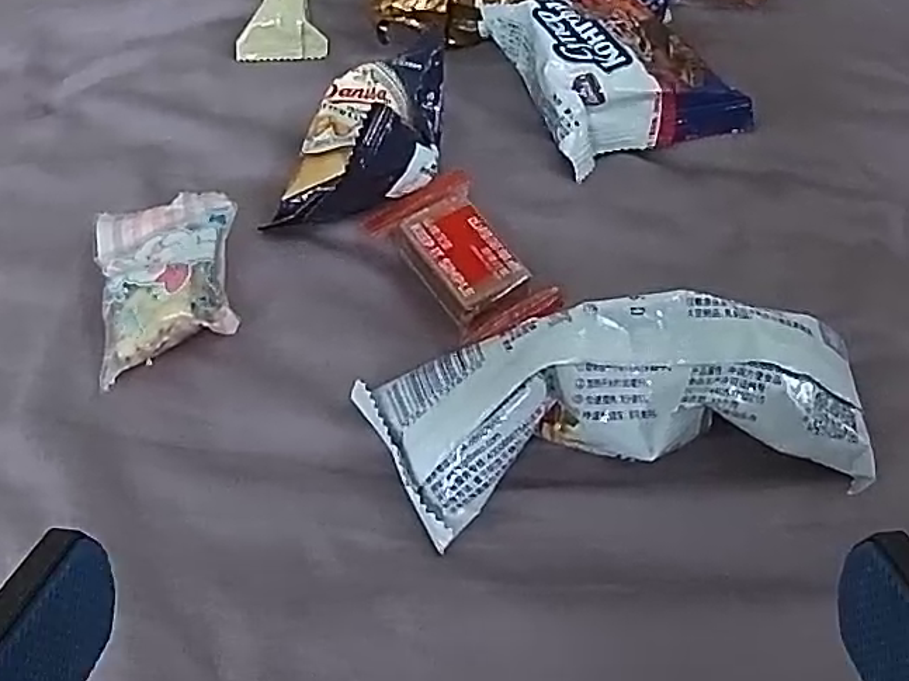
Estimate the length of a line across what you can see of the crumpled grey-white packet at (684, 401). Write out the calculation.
True size ≈ 10.1 cm
Edge pixels: (386, 447), (852, 376)
Size in the image = √((852 - 386)² + (447 - 376)²) = 471 px
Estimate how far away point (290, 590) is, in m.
0.16
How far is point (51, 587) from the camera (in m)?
0.09
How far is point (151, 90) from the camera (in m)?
0.29
